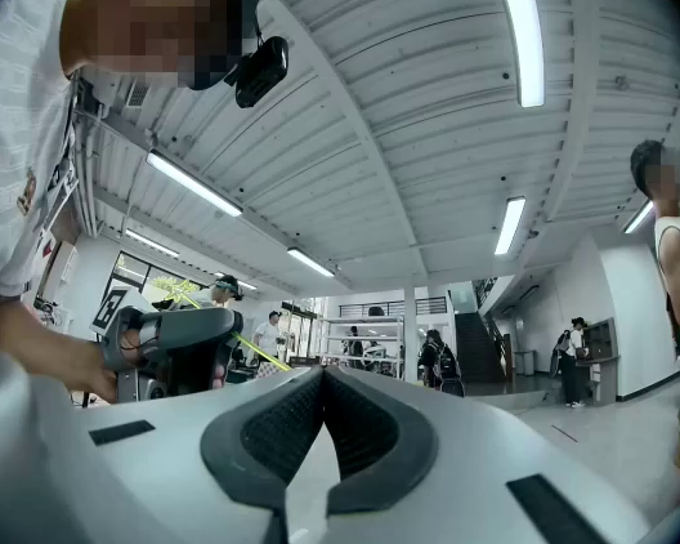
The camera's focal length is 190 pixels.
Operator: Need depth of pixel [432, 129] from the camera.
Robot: 144.4 centimetres
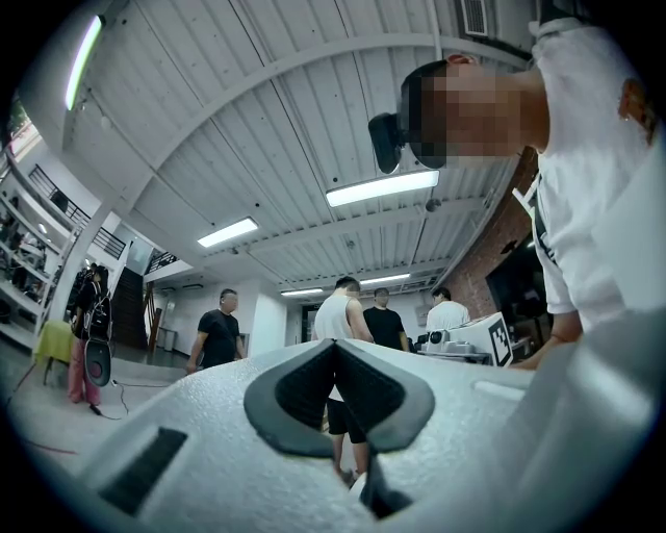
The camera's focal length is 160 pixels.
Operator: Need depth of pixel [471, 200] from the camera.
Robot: 193.5 centimetres
